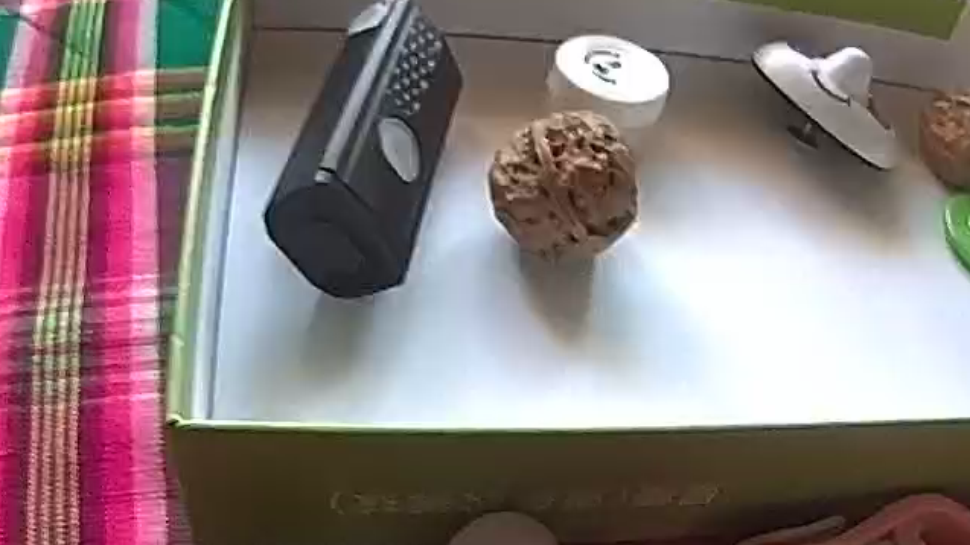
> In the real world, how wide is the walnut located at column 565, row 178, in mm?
28
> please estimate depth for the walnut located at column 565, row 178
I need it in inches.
6.8
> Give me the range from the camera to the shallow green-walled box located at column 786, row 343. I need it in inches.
7.5
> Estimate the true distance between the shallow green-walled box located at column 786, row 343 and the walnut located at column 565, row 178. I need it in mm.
58
